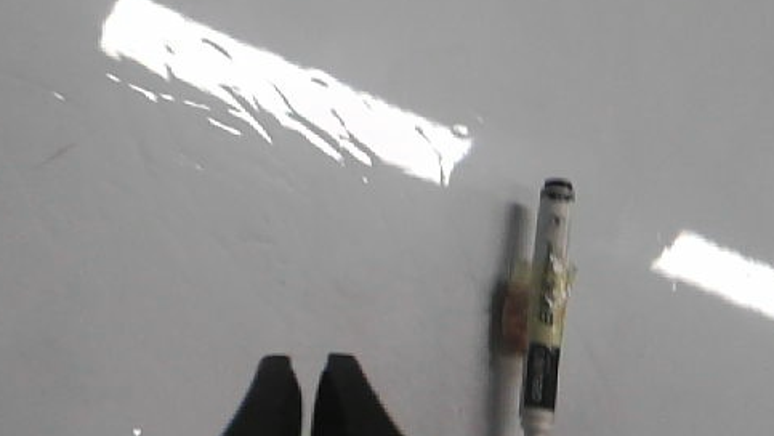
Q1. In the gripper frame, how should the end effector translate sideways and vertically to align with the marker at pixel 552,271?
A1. Right 109 millimetres, then down 85 millimetres

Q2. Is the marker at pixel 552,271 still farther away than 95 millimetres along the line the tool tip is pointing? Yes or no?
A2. Yes

